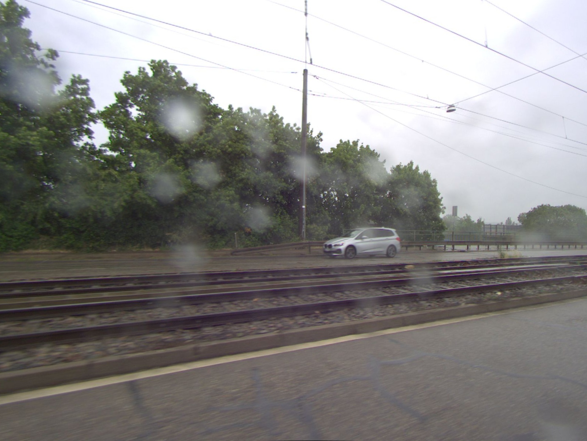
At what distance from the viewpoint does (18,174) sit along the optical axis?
63.7 ft

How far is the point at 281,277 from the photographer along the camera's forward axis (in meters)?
10.5

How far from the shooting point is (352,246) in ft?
60.5

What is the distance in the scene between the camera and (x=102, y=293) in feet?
27.2

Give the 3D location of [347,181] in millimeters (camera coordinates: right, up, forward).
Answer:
(4522, 3077, 29518)

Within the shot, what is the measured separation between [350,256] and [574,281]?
11483 mm

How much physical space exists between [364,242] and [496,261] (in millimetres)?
6203

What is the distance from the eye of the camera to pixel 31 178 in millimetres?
21174

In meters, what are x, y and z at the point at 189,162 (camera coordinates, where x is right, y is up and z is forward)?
(-6.51, 3.47, 23.14)

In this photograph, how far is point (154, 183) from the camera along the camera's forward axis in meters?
19.4

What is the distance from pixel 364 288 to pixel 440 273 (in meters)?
3.69

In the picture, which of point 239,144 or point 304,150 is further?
point 304,150

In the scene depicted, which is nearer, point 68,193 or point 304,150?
point 68,193

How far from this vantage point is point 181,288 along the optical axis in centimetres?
774

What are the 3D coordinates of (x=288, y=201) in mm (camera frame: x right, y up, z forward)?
(-397, 1660, 32372)

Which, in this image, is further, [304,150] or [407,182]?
[407,182]

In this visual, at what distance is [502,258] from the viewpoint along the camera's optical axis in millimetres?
15574

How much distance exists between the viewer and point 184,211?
70.2ft

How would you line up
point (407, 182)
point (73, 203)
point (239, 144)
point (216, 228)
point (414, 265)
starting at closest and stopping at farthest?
1. point (414, 265)
2. point (73, 203)
3. point (216, 228)
4. point (239, 144)
5. point (407, 182)

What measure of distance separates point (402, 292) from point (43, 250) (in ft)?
60.1

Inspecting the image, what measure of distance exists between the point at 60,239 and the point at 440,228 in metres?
30.9

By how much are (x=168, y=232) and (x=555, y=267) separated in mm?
19123

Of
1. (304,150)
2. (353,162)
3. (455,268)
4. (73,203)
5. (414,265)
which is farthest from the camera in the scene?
(353,162)
